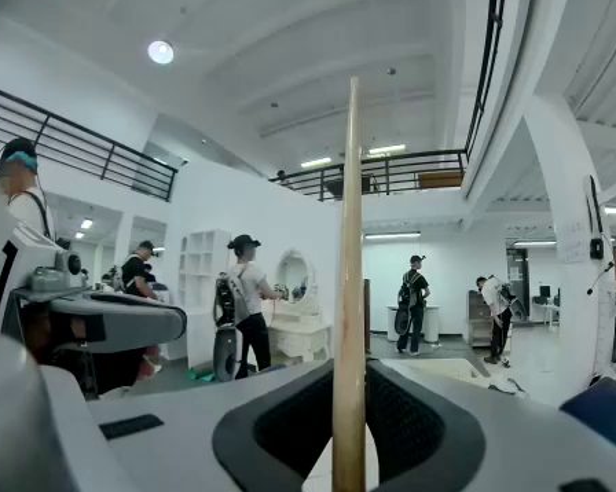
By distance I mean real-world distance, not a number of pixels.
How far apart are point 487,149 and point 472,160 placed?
403mm

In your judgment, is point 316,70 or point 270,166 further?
point 270,166

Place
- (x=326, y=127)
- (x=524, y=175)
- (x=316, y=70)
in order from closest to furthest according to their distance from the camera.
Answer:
(x=524, y=175) < (x=316, y=70) < (x=326, y=127)

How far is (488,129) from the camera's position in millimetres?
1370

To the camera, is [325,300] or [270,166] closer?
[325,300]

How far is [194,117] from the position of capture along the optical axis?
553.5cm

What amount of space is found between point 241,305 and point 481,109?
153.54 inches

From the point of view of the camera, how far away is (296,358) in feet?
6.127

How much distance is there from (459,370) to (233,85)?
7.168 metres

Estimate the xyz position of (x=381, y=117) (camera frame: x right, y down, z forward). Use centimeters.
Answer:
(204.4, -394.1, 546.1)

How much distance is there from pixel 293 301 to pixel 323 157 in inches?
269.17

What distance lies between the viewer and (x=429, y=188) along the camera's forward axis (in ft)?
11.135

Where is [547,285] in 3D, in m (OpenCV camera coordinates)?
(6.598, 1.052, 3.337)

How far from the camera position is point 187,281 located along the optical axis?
3161 millimetres

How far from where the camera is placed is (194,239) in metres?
3.241

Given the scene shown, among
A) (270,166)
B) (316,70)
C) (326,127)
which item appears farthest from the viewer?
(270,166)

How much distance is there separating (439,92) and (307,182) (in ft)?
13.385

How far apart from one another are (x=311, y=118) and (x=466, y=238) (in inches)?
221.07

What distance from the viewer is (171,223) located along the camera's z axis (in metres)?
4.192

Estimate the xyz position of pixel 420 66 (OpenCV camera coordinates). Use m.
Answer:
(2.321, -4.251, 3.501)

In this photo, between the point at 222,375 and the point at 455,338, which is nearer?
the point at 222,375

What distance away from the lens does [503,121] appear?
1127 mm

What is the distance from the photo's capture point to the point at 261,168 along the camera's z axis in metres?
8.055
